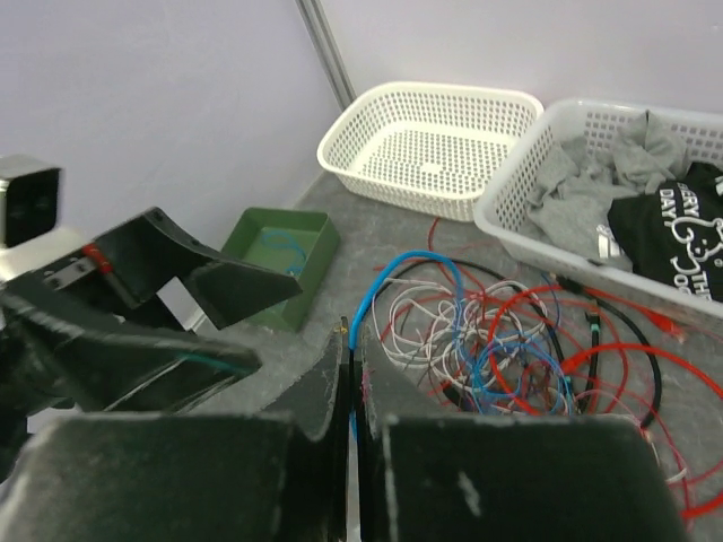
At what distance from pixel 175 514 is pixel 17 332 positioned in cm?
23.1

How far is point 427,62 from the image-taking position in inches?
30.06

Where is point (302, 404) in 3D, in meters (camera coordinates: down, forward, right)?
(0.024, 0.081, -0.011)

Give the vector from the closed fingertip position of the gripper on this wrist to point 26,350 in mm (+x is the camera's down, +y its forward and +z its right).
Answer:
(17, 61, -158)

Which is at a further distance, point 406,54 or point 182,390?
point 406,54

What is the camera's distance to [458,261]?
65.6 cm

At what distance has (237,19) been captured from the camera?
2.356ft

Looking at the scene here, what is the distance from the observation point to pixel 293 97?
2.809 ft

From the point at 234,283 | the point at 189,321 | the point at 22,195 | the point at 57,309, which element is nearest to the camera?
the point at 57,309

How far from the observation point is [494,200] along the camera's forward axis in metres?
0.577

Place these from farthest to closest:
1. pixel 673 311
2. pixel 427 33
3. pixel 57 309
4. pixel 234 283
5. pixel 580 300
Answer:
pixel 427 33 > pixel 580 300 > pixel 673 311 > pixel 234 283 > pixel 57 309

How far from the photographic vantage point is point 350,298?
2.246 ft

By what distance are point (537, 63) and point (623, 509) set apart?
737 mm

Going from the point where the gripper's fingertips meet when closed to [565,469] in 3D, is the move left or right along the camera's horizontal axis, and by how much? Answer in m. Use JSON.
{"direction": "right", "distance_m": 0.017}

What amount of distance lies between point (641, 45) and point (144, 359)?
65.0cm

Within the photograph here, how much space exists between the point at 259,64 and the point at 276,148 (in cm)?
15.3

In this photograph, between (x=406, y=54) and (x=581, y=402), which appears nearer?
(x=581, y=402)

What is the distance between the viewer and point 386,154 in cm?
84.7

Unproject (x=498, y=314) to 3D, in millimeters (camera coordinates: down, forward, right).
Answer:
(55, 568, 179)

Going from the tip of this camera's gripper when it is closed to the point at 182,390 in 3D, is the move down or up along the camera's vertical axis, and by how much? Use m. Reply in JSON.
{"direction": "down", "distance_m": 0.040}

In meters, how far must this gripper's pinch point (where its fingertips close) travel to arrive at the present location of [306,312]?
0.551

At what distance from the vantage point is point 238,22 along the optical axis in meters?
0.721

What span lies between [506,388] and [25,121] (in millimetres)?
675

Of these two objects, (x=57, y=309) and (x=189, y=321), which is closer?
(x=57, y=309)

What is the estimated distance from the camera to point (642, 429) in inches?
17.93

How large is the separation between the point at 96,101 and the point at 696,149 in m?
0.795

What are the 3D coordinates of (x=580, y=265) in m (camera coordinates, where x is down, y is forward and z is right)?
(-0.007, 0.477, 0.240)
